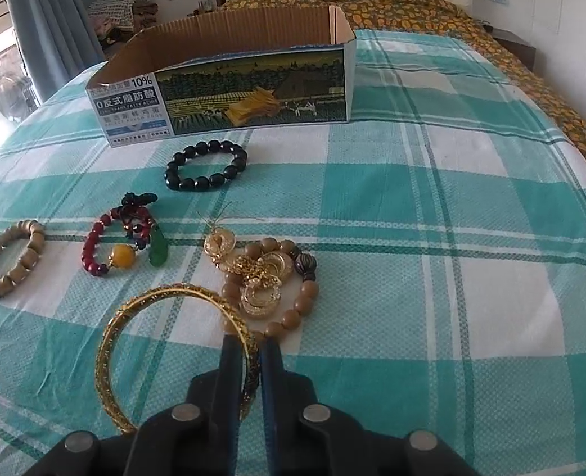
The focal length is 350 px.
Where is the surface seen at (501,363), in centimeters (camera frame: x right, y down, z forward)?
(12.4, 7.0, 16.5)

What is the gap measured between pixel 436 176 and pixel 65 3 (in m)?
2.023

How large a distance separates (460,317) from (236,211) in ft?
0.580

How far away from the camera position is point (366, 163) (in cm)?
29.4

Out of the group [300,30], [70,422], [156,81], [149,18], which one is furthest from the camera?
[149,18]

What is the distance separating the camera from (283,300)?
20.3 centimetres

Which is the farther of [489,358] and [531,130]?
[531,130]

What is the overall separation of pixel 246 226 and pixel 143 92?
19.1 centimetres

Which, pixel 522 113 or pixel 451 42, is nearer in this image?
pixel 522 113

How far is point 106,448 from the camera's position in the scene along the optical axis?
0.057 meters

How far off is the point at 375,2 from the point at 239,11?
5.863 ft

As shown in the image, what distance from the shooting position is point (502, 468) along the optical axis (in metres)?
0.124

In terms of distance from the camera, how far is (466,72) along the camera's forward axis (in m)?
0.449

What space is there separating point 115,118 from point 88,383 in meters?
0.283

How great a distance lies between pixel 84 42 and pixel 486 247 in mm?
2074

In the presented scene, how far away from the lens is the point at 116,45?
1.780 m

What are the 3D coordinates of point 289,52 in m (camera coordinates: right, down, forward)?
(0.001, -0.169, 0.284)

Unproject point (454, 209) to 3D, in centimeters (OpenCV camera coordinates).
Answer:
(12.8, -2.3, 25.1)

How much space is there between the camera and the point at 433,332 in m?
0.184

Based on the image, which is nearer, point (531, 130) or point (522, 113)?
point (531, 130)

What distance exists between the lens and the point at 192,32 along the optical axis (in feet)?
1.404

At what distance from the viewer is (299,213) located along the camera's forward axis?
0.834 ft

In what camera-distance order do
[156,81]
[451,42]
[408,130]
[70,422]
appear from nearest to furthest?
[70,422] < [156,81] < [408,130] < [451,42]
